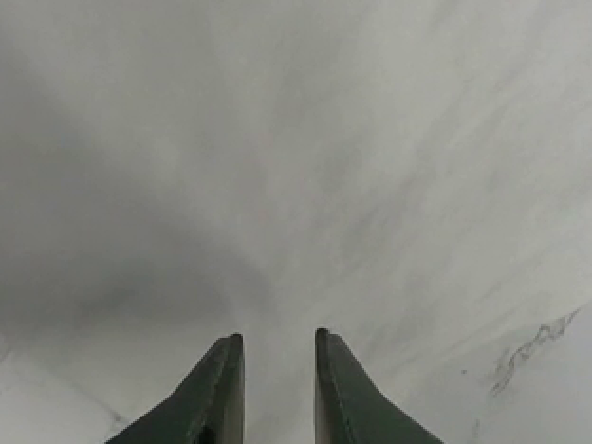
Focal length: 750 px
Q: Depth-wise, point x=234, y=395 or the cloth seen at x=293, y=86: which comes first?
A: point x=234, y=395
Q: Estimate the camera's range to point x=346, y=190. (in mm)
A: 162 mm
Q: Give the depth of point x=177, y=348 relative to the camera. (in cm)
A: 16.9 cm
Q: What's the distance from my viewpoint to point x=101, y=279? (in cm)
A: 15.3 cm
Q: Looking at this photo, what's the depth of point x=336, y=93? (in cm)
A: 14.8 cm
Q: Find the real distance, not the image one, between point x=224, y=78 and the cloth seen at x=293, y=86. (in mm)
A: 14 mm
